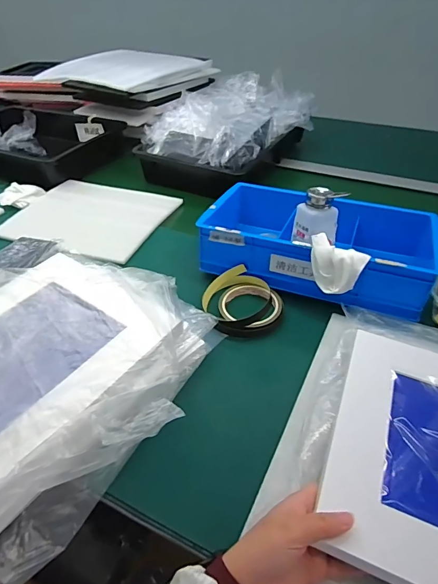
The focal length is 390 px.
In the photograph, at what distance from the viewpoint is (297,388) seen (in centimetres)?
46.7

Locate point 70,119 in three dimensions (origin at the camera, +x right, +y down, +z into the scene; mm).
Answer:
(-422, -491, 1114)

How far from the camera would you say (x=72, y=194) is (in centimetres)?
86.7

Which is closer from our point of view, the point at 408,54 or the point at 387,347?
the point at 387,347

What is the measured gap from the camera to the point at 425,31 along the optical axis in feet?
4.423

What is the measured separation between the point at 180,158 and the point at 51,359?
0.565 m

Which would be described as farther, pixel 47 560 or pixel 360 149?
pixel 360 149

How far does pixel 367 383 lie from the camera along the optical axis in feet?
1.375

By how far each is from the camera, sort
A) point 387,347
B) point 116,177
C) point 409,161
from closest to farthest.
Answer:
point 387,347 < point 116,177 < point 409,161

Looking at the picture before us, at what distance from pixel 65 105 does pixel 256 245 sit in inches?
39.60

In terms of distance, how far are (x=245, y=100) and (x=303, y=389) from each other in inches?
35.71

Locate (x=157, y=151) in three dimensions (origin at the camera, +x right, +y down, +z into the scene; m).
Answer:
(-0.141, -0.324, 0.896)

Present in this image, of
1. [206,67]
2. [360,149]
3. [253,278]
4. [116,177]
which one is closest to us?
[253,278]

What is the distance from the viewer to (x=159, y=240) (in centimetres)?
73.9

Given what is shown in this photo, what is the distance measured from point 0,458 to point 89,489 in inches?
3.77

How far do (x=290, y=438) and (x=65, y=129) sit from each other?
1.087 metres

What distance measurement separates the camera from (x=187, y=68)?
1.164m

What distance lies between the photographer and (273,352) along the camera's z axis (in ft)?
1.706

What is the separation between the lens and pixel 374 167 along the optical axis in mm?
1611

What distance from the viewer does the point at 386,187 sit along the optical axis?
0.978m

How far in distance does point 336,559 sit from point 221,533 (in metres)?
0.101

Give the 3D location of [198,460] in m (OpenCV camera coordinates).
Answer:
(-0.022, 0.182, 0.412)

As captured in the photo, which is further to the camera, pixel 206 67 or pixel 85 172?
pixel 206 67
